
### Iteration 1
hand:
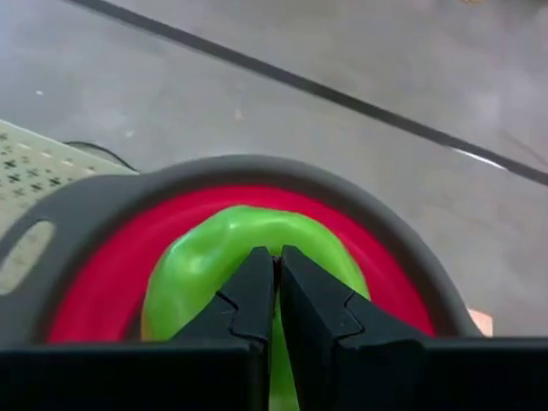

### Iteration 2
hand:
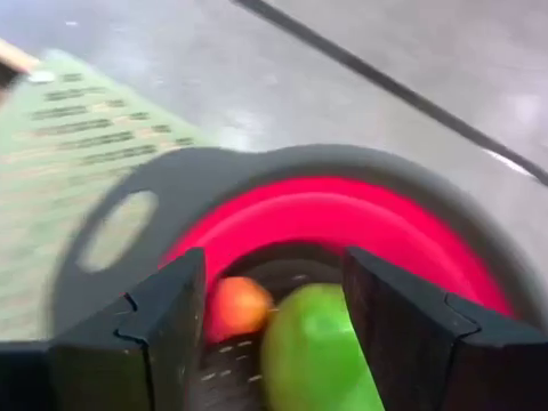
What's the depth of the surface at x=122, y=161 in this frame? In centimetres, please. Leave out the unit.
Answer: 22
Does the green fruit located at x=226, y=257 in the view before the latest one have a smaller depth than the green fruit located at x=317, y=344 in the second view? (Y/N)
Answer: Y
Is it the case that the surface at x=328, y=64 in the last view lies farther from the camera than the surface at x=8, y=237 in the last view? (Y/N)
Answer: Y
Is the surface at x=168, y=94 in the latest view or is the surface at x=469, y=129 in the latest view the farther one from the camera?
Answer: surface at x=469, y=129 in the latest view
